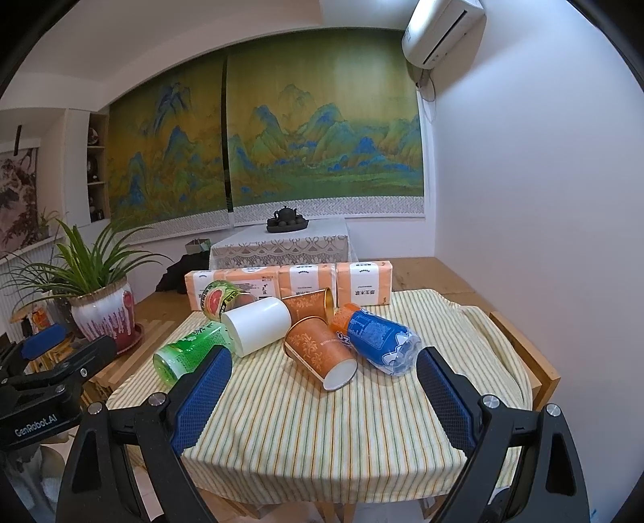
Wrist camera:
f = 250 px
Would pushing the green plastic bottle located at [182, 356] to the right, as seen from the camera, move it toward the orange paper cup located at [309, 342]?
yes
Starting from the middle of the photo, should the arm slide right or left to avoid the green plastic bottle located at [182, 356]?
right
